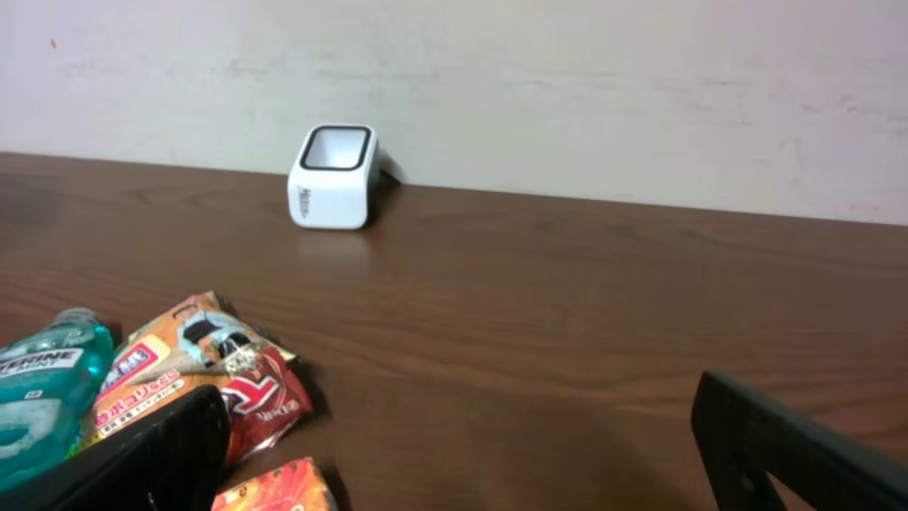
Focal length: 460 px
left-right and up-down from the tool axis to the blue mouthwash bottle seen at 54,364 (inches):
left by 9, then down by 4
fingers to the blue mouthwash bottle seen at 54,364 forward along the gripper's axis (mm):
134
